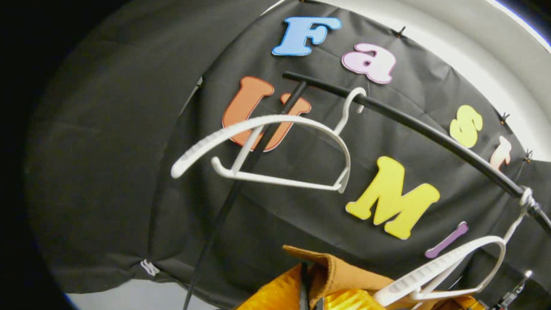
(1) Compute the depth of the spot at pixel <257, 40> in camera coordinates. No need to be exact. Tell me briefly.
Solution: Somewhere near 0.75 m.
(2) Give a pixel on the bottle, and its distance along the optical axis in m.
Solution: This photo doesn't show any bottle.
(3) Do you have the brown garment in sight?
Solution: Yep.
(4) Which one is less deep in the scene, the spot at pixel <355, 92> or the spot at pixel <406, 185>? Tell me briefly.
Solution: The spot at pixel <355, 92> is the nearer one.
